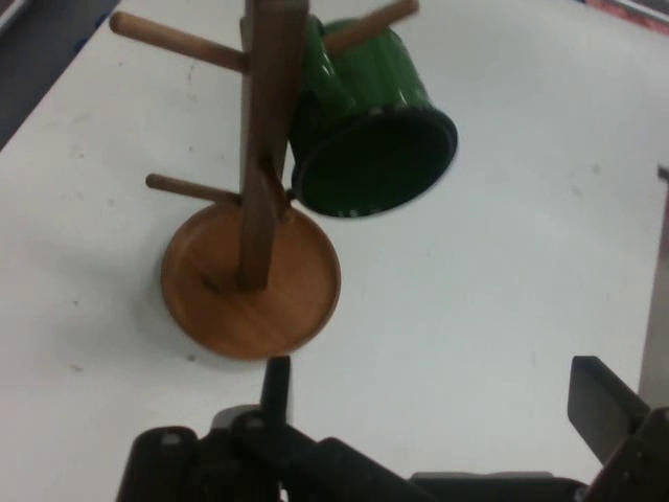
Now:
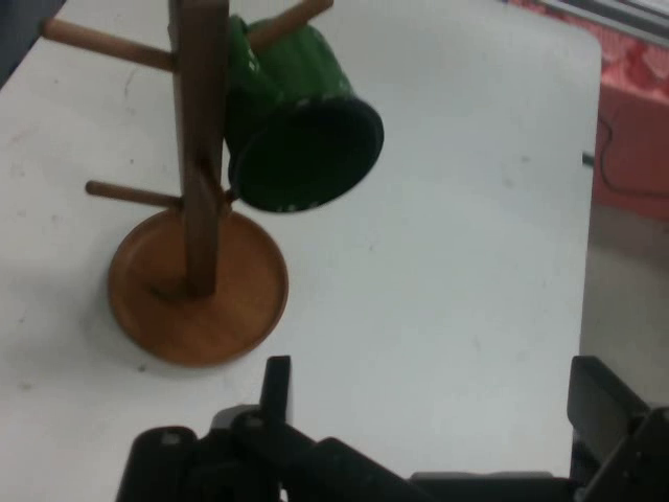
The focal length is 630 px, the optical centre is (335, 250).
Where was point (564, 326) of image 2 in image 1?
[626, 348]
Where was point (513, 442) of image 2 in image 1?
[563, 466]
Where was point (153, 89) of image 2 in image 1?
[217, 77]
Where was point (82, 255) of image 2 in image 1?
[138, 241]
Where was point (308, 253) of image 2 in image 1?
[362, 253]
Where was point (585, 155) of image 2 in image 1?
[661, 168]
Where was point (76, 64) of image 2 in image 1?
[143, 46]
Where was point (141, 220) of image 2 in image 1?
[198, 209]
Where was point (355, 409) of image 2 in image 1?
[400, 418]
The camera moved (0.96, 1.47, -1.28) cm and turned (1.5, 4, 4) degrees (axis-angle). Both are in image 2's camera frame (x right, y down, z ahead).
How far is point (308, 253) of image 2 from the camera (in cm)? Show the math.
Match in image 1: (362, 253)
Lens distortion: small
Without the rotation = (362, 253) rotated by (-1.5, -4, -4) degrees = (319, 269)
Shift in y = 269 - 253 = 16 px
Pixels from centre = 269 - 250 = 19 px
Depth = (focal length * move down - pixels from centre * move ahead) / shift = (630 * 1.47 - 19 * (-1.28)) / 16 = (926.1 - (-24.32)) / 16 = 950.42 / 16 = 59.4 cm
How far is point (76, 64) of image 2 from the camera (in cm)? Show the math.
Match in image 1: (143, 46)
Lens distortion: small
Without the rotation = (143, 46) rotated by (-1.5, -4, -4) degrees = (82, 75)
Shift in y = 75 - 64 = 11 px
Pixels from centre = 75 - 250 = -175 px
Depth = (focal length * move down - pixels from centre * move ahead) / shift = (630 * 1.47 - (-175) * (-1.28)) / 11 = (926.1 - 224) / 11 = 702.1 / 11 = 63.8 cm
